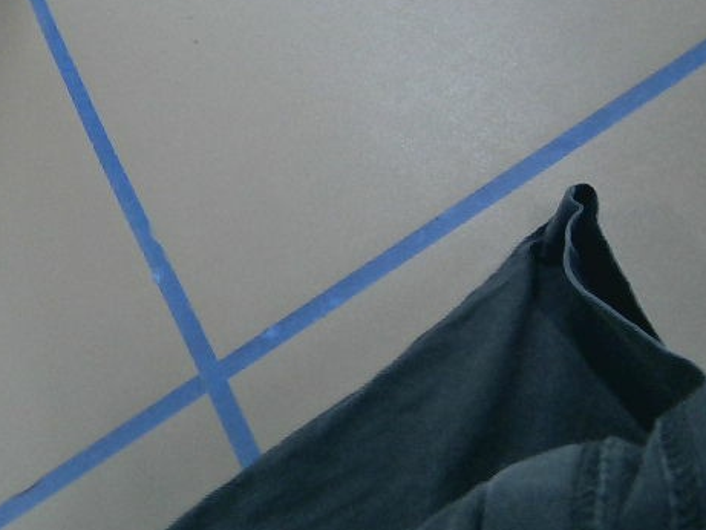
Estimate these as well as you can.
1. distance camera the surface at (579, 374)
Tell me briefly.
Depth: 26.2 cm.
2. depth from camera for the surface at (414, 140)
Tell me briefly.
33.1 cm.
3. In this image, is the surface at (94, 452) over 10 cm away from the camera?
yes
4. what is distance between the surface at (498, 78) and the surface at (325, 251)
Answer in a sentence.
It comes to 11.6 cm.
